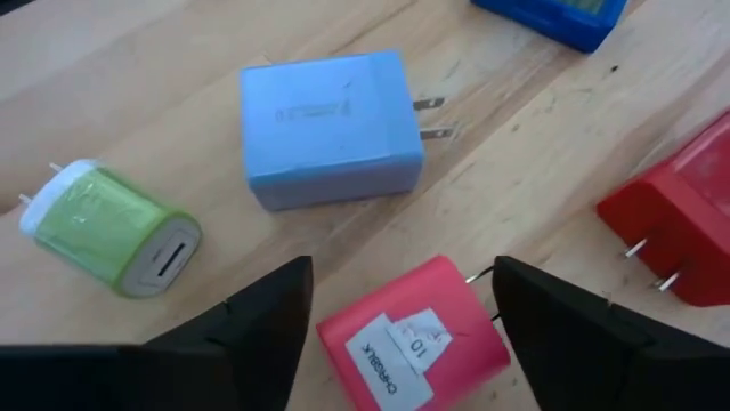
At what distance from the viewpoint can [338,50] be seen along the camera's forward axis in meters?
0.159

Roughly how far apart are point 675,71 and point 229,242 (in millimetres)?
201

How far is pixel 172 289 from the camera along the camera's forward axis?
120 millimetres

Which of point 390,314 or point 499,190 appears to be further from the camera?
point 499,190

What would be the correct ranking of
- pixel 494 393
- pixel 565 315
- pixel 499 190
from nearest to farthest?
1. pixel 565 315
2. pixel 494 393
3. pixel 499 190

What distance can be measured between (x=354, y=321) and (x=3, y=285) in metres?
0.119

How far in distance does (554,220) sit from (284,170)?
0.097 m

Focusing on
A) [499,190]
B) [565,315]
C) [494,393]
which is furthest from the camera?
[499,190]

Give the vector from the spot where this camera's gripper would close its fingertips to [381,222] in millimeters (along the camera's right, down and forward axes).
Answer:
(-5, -13, 22)

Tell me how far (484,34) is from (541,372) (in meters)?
0.143

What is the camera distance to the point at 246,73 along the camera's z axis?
0.118 metres

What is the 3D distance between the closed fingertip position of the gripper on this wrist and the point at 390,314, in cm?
2.6

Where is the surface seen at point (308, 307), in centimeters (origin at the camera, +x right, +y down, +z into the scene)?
(-1.6, 2.7, 9.9)

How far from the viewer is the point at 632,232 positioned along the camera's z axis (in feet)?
0.415

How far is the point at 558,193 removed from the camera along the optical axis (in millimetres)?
138

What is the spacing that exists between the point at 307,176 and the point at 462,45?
0.102 meters

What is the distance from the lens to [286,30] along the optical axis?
6.40 inches

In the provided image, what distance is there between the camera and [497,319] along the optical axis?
11.9 cm

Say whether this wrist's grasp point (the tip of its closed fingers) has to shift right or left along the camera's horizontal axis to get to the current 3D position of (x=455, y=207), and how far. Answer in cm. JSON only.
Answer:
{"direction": "right", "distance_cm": 2.2}

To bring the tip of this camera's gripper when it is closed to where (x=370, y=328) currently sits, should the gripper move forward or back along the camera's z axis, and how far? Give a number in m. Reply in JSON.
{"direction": "back", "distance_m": 0.026}

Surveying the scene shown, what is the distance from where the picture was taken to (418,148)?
0.112 meters

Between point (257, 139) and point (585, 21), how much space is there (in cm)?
14.4

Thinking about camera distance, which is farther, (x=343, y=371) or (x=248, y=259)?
(x=248, y=259)

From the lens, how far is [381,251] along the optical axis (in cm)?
12.7

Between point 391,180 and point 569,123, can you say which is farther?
point 569,123

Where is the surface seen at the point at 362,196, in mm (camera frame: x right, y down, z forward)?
(-2, -4, 129)

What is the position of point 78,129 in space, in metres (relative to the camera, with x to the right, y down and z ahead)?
(-0.111, -0.030, 0.141)
